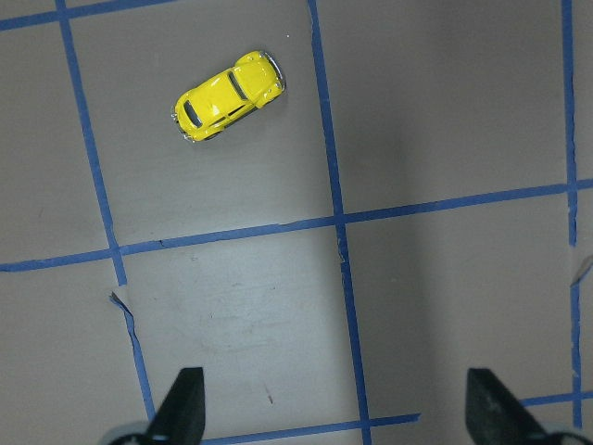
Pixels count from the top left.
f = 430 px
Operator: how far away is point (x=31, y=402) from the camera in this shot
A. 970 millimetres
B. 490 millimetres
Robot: B.
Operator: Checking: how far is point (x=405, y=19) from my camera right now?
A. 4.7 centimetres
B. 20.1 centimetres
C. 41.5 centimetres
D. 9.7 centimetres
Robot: C.
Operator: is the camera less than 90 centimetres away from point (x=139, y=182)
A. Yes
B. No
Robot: A.
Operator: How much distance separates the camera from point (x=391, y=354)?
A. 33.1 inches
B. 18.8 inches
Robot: B.
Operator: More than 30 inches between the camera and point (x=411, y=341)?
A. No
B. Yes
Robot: A.
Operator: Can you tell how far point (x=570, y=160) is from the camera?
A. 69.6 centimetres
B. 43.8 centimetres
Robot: B.
